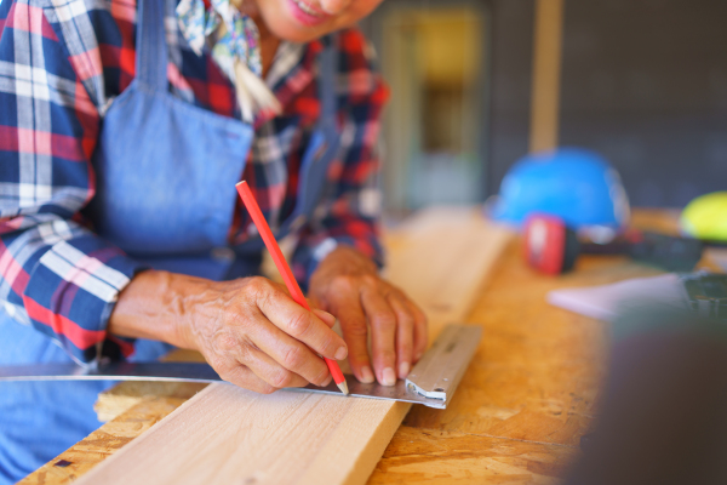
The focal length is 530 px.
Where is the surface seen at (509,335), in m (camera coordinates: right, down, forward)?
(0.23, 0.14, 0.83)

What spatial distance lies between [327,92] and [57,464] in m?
0.76

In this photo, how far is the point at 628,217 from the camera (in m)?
1.95

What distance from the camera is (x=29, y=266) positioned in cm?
66

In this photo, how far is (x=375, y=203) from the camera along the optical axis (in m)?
1.30

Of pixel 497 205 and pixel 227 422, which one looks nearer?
pixel 227 422

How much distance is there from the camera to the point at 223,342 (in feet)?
1.87

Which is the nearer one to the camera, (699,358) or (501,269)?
(699,358)

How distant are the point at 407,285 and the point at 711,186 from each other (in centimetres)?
424

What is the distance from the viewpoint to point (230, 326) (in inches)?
22.2

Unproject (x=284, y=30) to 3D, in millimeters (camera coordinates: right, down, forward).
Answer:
(-117, -312, 788)

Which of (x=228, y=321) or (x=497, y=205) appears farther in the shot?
(x=497, y=205)

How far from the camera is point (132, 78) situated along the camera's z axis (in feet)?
2.44

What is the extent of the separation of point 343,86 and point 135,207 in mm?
513

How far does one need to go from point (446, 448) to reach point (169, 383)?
354 mm

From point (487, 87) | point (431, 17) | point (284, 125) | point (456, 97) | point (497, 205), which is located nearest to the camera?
point (284, 125)

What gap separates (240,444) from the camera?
1.52 feet

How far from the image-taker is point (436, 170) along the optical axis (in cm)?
687

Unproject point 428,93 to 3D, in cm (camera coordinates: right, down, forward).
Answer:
(96, -221, 796)

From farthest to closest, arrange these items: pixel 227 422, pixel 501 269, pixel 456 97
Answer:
pixel 456 97 > pixel 501 269 > pixel 227 422

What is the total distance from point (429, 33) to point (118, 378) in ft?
24.1

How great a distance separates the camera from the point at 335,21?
31.0 inches

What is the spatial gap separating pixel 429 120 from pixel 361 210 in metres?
6.83
